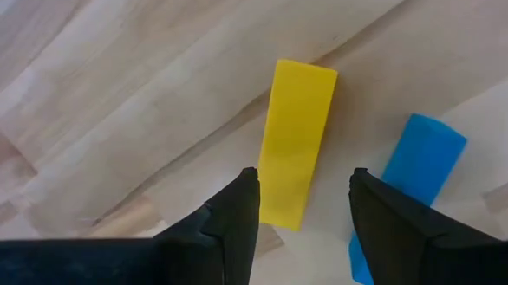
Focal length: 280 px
What 3D move, in the hand's own frame, puts the fingertips on the yellow block at (303,86)? Answer in cm. No need to be exact.
Left by 0 centimeters, then up by 3 centimeters, then forward by 1 centimeter

What 3D move, in the hand's own frame, puts the fingertips on the blue block at (430,146)? Answer in cm. No need to be exact.
Right by 5 centimeters, then up by 1 centimeter, then back by 0 centimeters

